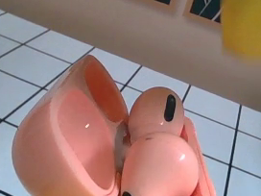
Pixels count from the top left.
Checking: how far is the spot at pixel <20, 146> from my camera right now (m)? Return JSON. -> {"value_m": 0.069}
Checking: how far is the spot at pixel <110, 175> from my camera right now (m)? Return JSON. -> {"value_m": 0.073}
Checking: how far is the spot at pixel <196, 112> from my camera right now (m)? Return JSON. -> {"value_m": 0.634}
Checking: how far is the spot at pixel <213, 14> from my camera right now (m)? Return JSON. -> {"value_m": 0.711}
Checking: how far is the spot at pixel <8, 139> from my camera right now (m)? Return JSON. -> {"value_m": 0.473}
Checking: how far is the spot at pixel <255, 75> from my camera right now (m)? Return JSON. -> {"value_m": 0.734}
